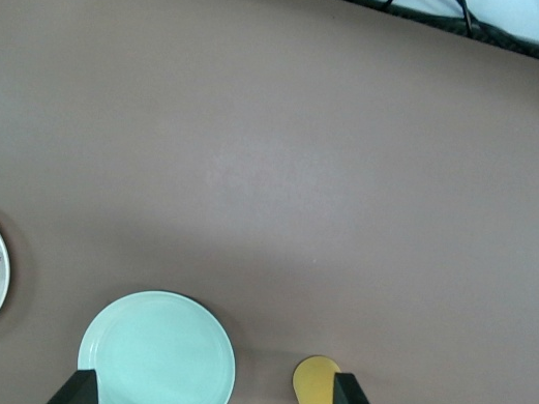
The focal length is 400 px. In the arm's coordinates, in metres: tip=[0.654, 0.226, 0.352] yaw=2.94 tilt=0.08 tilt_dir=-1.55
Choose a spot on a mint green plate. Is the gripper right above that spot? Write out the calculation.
Mint green plate: pixel (158, 351)
Where the gripper would land: (239, 272)
Offset right in the image: about -0.107 m
Offset up in the image: about -0.100 m
Image right, in the arm's axes = (cos(yaw), sin(yaw)) = (cos(2.94), sin(2.94)) = (-0.980, 0.200)
Image up, in the arm's axes = (-sin(yaw), cos(yaw)) = (-0.200, -0.980)
Move = offset right * image right + offset up * image up = -0.107 * (-0.980, 0.200) + (-0.100) * (-0.200, -0.980) = (0.125, 0.077) m
New position = tip + move = (0.654, 0.226) + (0.125, 0.077) = (0.779, 0.303) m
Length of the move = sqrt(0.125^2 + 0.077^2) = 0.147 m
Lined up (within 0.02 m)? 0.147 >= 0.02, so no
